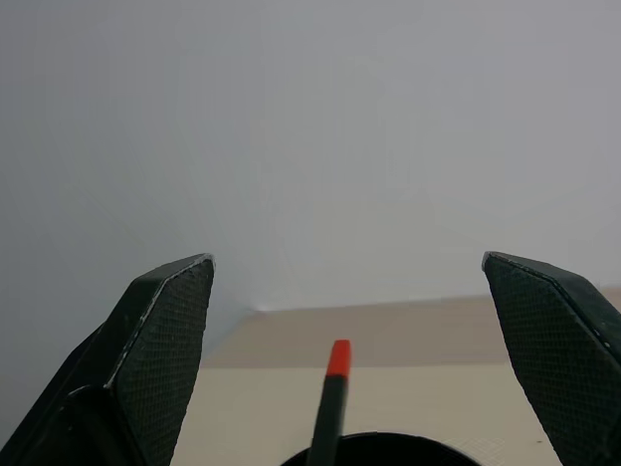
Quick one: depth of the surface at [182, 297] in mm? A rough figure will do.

I'd estimate 81 millimeters.

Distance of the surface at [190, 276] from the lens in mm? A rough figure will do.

I'd say 87 millimeters.

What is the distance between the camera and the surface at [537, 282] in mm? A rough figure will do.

That's 75 millimeters.

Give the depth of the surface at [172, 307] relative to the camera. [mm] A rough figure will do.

Estimated at 75 millimeters.

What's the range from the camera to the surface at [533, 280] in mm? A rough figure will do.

Looks like 77 millimeters.

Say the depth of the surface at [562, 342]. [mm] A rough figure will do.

Maybe 69 millimeters.

